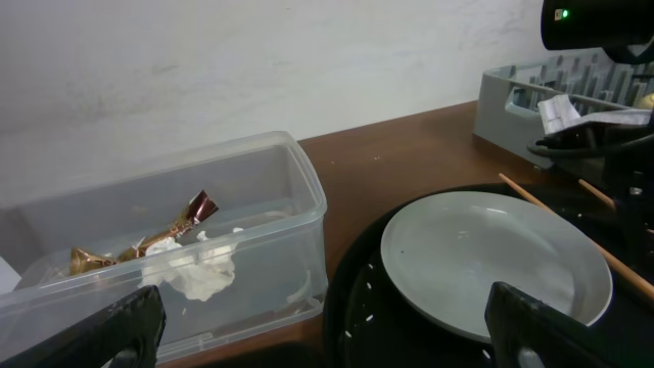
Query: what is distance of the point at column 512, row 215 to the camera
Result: 358 millimetres.
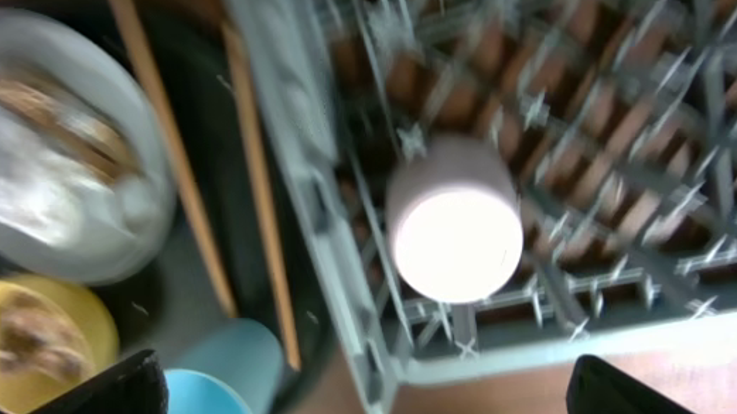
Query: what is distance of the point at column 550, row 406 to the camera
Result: 341 millimetres.
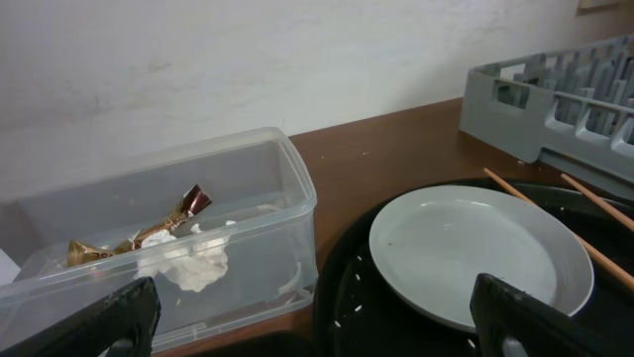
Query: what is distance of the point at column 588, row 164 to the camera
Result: 378 millimetres.
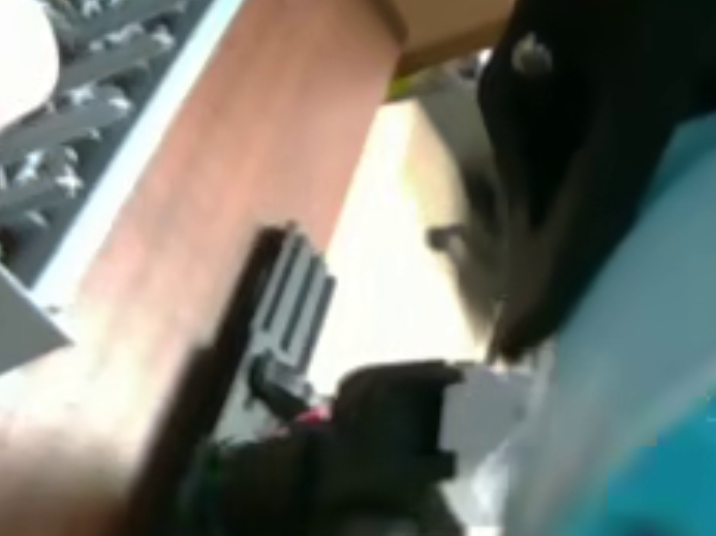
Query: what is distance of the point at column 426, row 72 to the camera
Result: 963 millimetres.
